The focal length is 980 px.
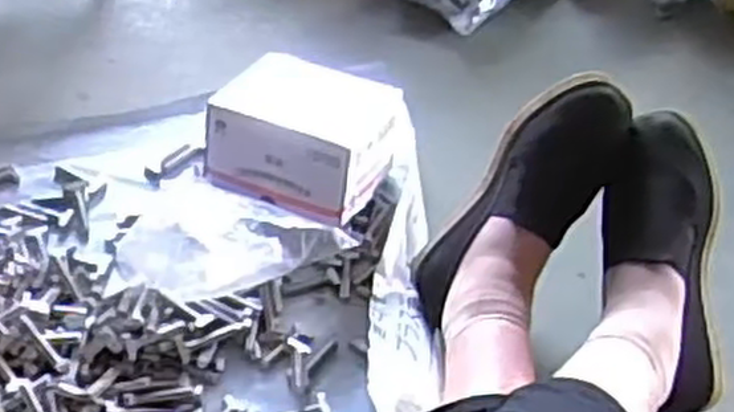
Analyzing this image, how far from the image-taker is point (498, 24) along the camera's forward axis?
120.8 cm

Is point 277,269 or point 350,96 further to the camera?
point 350,96

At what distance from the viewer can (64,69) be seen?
1068 mm

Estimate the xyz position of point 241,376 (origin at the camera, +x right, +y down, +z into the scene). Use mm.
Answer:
(-106, 143, 816)

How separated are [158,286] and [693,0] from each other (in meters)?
0.793

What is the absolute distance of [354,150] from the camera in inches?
34.23

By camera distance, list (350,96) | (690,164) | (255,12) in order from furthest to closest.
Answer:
(255,12), (350,96), (690,164)

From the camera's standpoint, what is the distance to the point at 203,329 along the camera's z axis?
798 millimetres

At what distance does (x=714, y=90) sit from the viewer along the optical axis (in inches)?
44.65

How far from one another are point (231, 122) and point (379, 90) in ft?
0.531

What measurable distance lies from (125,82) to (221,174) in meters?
0.227

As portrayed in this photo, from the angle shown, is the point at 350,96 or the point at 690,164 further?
the point at 350,96

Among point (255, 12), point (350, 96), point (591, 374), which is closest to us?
point (591, 374)

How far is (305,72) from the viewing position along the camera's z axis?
3.154ft

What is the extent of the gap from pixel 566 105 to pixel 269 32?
476 mm

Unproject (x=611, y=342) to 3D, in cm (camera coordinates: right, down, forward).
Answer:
(17.4, 9.8, 71.1)

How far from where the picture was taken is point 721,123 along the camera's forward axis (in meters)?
1.090

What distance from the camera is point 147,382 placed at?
78.0cm

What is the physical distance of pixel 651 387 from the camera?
70.3 centimetres

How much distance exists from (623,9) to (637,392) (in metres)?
0.684

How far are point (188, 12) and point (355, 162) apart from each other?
0.410m

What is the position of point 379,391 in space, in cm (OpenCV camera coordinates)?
(0.9, 13.7, 72.4)

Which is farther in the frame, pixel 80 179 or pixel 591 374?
pixel 80 179
